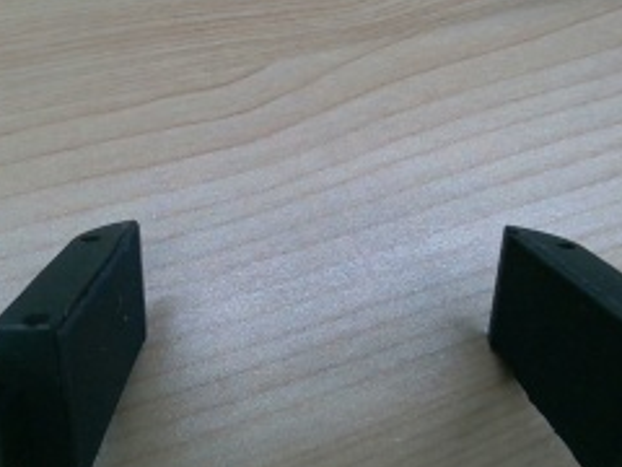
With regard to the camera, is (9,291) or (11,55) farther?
(11,55)

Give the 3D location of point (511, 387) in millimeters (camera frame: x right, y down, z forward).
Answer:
(36, 28, 105)

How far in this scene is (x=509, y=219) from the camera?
0.12 meters

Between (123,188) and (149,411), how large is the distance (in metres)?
0.05

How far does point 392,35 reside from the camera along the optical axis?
0.15 metres

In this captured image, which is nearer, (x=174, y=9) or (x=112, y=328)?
(x=112, y=328)

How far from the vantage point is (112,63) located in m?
0.14

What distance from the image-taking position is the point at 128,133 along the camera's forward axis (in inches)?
4.97

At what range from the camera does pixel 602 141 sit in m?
0.14

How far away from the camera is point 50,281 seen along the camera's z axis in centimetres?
6.9

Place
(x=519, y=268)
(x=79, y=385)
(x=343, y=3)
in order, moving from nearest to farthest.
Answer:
(x=79, y=385)
(x=519, y=268)
(x=343, y=3)

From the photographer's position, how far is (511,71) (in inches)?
5.70

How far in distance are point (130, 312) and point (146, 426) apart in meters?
0.03

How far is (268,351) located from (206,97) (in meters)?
0.06

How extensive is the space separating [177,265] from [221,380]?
0.082 ft

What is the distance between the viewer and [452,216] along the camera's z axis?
0.12 metres

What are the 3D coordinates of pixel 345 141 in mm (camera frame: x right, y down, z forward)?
(8, -21, 130)

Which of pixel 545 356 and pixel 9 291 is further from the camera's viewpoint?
pixel 9 291

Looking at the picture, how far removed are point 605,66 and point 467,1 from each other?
0.128 ft

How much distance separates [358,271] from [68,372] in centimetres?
6.6

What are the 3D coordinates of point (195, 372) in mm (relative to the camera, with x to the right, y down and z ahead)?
(-21, 25, 102)

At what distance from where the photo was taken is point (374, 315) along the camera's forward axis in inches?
4.33

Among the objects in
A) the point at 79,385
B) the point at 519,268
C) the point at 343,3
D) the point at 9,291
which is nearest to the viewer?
the point at 79,385
